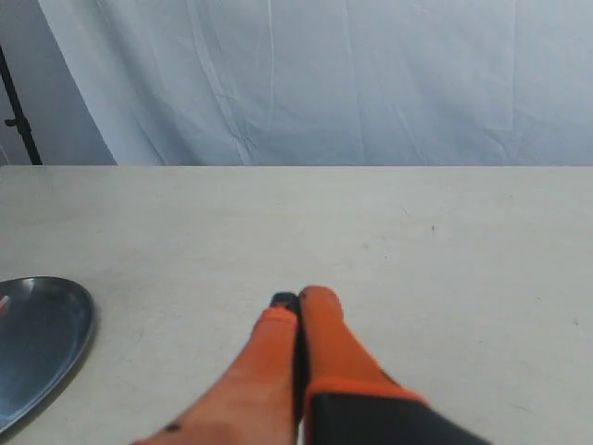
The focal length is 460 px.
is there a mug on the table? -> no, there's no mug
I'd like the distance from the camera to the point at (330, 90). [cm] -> about 80.7cm
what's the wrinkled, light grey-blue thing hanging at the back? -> a sheet or curtain
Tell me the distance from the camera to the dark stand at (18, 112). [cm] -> about 99.8cm
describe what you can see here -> a pale, mostly empty tabletop with a dark plate at the left edge, partly cut off. orange and black gripper fingers reach in from the bottom. a light grey-blue sheet hangs behind the table, with a thin black pole at the far left.
